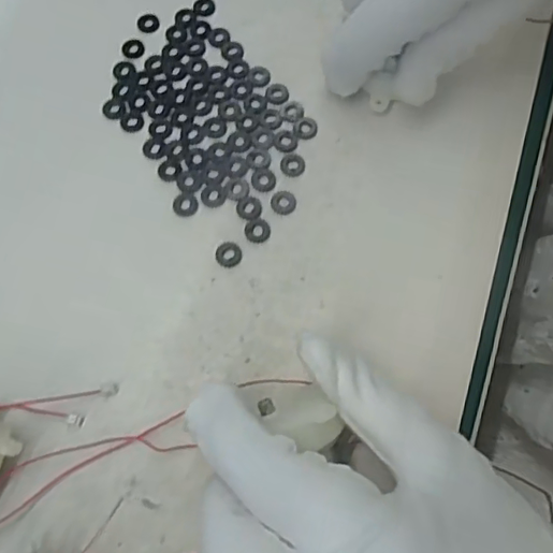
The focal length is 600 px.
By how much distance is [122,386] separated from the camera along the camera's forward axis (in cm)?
23.6

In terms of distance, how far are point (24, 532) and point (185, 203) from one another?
13.3 cm

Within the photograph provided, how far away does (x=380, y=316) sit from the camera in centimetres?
23.7

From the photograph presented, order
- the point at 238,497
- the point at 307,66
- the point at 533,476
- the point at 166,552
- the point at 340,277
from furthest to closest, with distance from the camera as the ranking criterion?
the point at 533,476 → the point at 307,66 → the point at 340,277 → the point at 166,552 → the point at 238,497

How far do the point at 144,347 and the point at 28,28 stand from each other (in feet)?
0.549

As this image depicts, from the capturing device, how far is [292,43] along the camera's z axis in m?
0.274

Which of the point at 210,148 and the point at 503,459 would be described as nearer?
the point at 210,148

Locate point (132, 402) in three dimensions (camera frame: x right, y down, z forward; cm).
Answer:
(-5.4, 4.6, 23.4)

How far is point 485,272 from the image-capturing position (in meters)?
0.241

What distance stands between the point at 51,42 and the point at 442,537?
0.261m

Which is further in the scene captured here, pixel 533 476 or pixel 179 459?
pixel 533 476

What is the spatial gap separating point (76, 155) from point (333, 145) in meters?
0.113

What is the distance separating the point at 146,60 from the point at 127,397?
15.2 centimetres

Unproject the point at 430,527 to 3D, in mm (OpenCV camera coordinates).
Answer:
(42, 68, 174)

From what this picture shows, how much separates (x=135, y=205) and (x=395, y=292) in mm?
114

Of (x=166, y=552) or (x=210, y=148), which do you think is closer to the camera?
(x=166, y=552)

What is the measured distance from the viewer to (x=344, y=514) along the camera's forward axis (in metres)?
0.172

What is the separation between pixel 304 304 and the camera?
0.789 ft

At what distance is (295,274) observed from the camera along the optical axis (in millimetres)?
245

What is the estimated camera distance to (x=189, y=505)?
22.5 centimetres

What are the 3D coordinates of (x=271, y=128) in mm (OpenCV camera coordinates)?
(-2, -66, 261)

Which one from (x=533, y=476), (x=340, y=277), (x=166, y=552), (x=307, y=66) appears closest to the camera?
(x=166, y=552)

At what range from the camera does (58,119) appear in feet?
0.873
